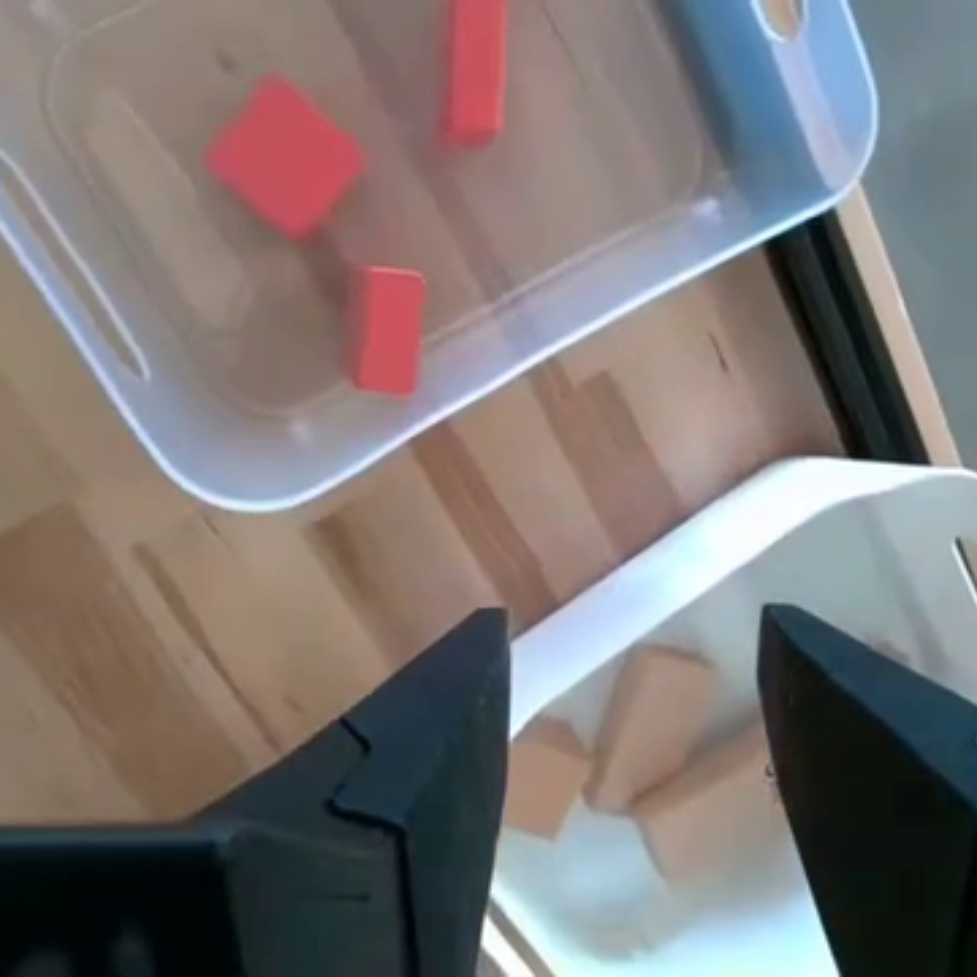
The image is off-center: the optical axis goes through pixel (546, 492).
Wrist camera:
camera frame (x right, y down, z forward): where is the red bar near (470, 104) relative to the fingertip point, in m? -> -0.035, -0.126, 0.134
